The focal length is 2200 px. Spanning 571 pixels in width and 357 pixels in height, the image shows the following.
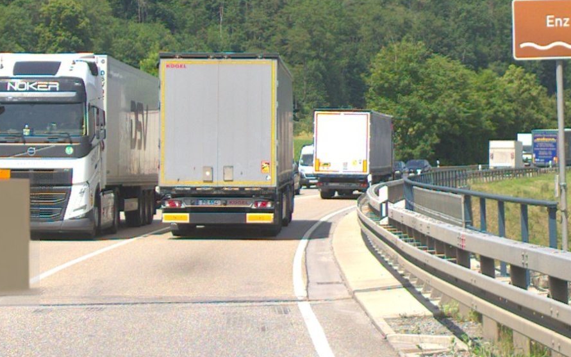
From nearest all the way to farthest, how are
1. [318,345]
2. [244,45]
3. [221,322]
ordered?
[318,345] < [221,322] < [244,45]

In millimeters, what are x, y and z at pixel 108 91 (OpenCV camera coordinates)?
(-3782, -1849, 46950)

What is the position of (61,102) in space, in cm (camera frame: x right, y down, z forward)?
(-494, -167, 4814)

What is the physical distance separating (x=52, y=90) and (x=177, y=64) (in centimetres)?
279

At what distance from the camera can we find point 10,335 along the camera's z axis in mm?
19560

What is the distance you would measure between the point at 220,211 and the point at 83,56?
494cm

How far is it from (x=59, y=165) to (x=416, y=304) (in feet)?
79.2

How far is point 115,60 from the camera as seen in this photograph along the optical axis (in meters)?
48.9

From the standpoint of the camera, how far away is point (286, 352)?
18335 millimetres

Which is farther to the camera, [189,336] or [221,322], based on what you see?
[221,322]

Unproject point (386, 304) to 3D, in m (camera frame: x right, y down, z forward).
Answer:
(1.09, 1.34, 23.73)

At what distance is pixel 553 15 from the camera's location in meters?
22.0

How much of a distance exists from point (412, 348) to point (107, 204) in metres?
28.1

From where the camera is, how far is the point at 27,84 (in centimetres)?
4946

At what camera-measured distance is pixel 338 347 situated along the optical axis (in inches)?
739

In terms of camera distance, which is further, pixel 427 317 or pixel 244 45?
pixel 244 45

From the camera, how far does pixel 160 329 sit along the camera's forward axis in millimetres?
20404

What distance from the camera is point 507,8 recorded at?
22.1 meters

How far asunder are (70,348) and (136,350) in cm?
57

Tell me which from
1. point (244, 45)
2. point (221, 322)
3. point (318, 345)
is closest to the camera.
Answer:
point (318, 345)

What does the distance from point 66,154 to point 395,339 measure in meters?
27.5

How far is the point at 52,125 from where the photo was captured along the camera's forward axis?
4662 cm
